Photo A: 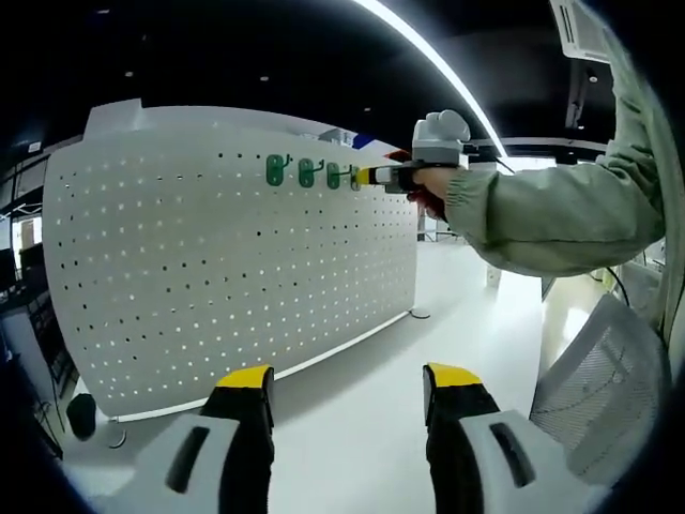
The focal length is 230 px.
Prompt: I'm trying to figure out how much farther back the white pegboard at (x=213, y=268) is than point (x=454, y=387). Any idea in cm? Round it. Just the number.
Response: 16

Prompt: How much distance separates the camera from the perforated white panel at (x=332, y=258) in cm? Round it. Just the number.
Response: 37

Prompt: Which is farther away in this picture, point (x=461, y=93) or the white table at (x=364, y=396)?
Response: point (x=461, y=93)

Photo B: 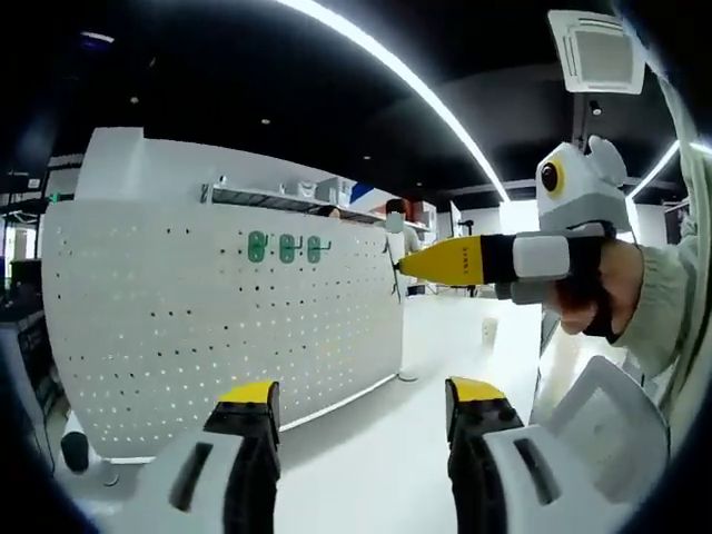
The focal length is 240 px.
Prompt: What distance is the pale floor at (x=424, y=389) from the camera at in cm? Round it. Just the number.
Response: 48

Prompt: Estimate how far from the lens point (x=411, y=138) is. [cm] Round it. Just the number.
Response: 284

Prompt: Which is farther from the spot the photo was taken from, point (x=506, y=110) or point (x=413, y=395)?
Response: point (x=506, y=110)

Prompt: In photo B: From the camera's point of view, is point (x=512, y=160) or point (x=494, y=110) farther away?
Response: point (x=512, y=160)

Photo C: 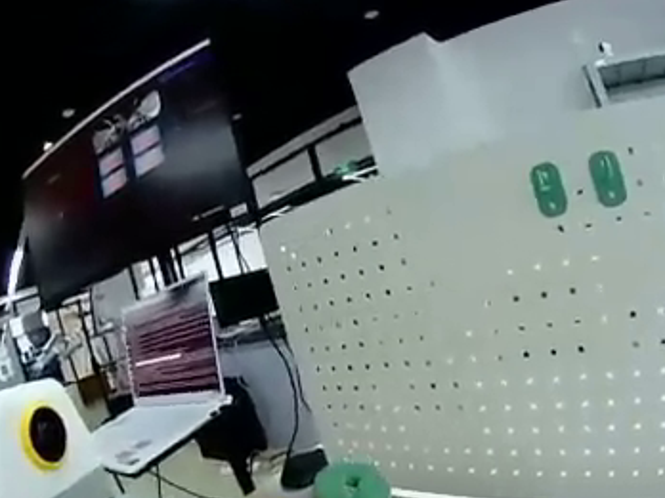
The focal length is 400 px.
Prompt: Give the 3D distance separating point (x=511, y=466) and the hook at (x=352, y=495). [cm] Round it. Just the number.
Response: 32

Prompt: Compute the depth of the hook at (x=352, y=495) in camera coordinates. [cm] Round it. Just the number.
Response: 11

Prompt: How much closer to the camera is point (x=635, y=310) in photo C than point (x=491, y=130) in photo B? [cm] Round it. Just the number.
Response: 218

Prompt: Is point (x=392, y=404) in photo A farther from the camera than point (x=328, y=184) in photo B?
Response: No.

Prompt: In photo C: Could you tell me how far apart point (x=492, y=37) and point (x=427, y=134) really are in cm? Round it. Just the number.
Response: 94

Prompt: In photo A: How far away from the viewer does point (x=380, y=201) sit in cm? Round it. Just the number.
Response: 43

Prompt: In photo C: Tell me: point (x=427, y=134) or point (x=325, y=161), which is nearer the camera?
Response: point (x=427, y=134)

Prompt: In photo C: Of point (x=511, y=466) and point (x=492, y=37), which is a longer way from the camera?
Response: point (x=492, y=37)

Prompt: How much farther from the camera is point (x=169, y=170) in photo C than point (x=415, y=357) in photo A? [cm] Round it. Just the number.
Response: 29

